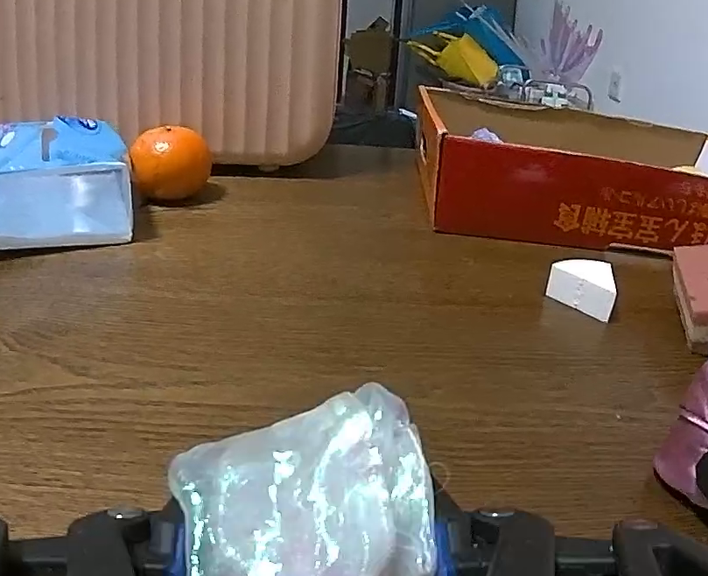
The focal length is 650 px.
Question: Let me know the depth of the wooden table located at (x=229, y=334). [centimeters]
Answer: roughly 31.2 centimeters

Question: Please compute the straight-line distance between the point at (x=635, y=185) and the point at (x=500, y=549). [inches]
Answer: roughly 15.6 inches

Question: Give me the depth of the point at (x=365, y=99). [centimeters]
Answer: roughly 428.9 centimeters

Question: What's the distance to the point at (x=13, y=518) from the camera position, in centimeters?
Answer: roughly 19.0 centimeters

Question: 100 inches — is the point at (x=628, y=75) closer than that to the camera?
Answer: yes

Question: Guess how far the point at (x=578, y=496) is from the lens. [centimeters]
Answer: roughly 22.6 centimeters

